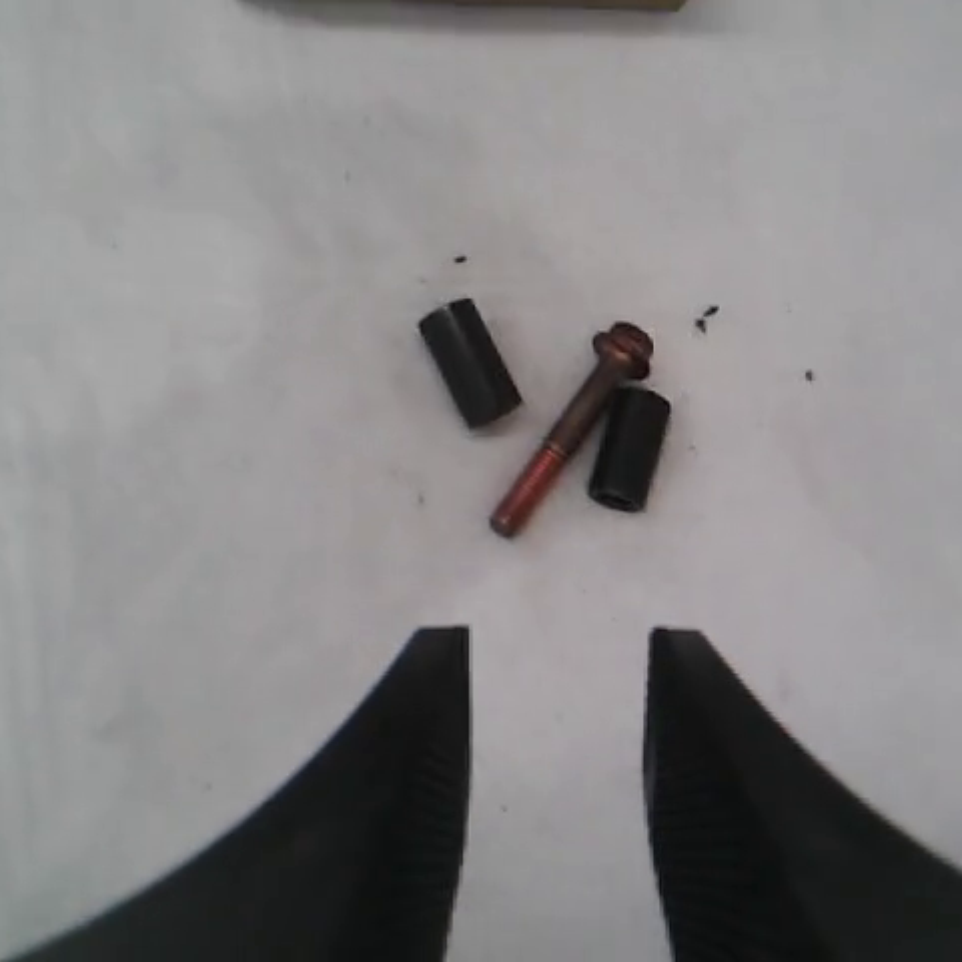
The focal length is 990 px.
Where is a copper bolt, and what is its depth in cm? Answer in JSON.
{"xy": [624, 349], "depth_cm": 28.8}
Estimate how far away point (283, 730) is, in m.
0.250
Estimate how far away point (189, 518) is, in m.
0.254
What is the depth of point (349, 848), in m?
0.072
